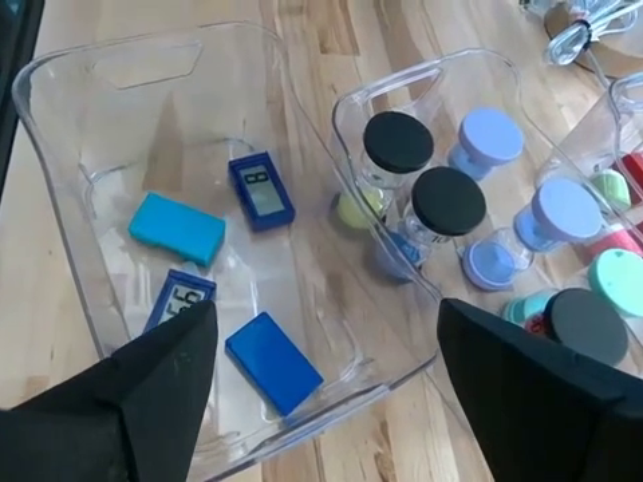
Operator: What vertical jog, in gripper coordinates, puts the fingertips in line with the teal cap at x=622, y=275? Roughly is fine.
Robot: 2 inches down
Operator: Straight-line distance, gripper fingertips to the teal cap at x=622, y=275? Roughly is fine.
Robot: 10 inches
